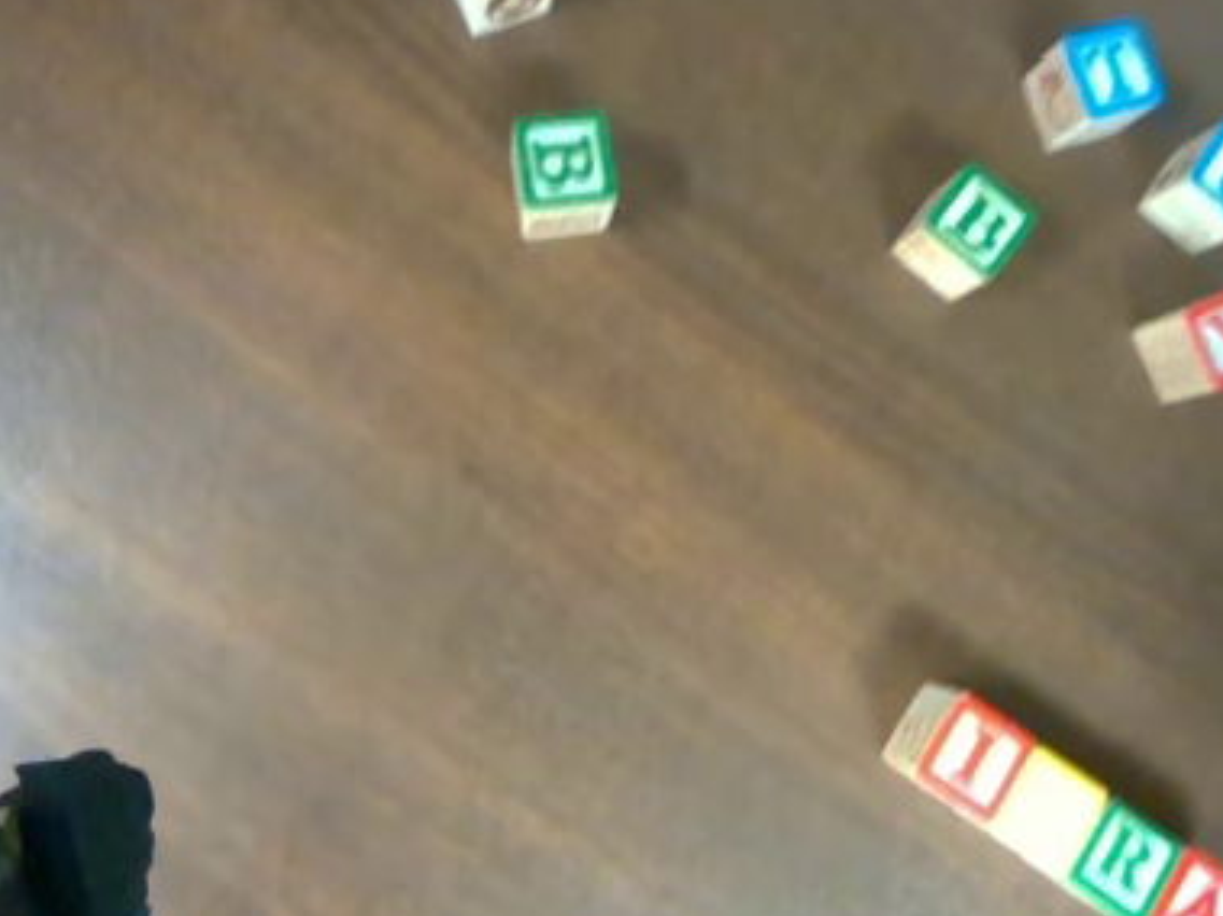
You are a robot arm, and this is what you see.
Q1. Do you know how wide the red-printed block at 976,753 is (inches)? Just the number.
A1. 1.1

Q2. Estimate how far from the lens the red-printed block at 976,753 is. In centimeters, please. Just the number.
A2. 33.1

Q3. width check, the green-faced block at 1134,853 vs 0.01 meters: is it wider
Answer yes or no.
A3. Yes

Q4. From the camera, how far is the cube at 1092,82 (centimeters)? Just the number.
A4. 36.5

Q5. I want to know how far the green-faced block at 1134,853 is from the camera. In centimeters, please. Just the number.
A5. 33.4

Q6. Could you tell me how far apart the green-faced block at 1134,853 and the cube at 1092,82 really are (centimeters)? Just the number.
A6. 26.0

